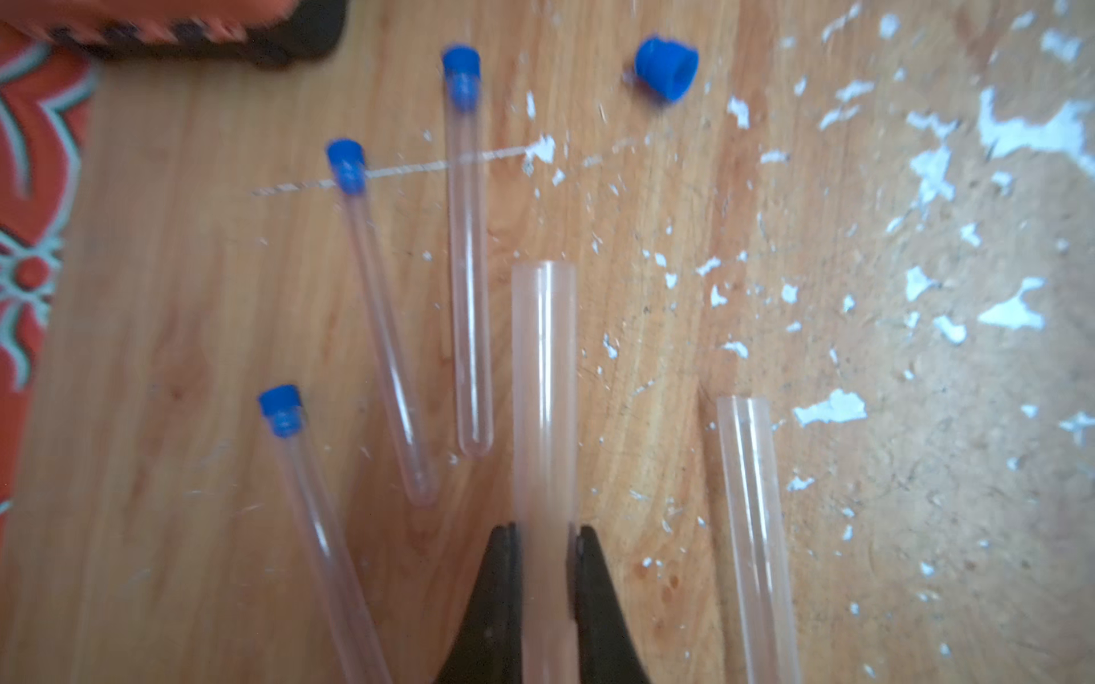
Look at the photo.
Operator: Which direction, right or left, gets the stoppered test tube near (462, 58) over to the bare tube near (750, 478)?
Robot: right
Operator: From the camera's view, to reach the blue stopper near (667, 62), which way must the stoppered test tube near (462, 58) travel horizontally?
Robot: right
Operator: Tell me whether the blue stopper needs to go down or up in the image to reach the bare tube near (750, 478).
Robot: down
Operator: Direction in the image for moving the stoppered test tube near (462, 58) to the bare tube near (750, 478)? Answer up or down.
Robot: down
